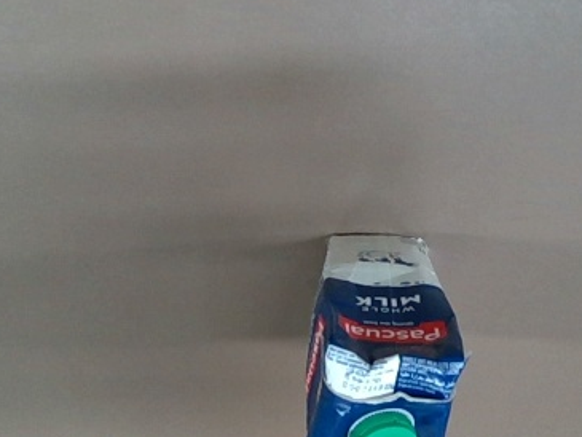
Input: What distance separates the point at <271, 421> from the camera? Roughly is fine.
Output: 53 cm
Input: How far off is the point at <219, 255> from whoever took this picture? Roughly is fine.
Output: 49 cm
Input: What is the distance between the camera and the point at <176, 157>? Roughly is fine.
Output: 47 cm
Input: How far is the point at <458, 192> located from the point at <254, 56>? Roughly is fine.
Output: 18 cm
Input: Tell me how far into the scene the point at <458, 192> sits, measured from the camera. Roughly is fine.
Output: 45 cm
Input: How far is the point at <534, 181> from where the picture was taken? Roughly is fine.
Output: 44 cm
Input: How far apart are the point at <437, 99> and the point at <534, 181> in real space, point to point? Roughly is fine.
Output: 9 cm
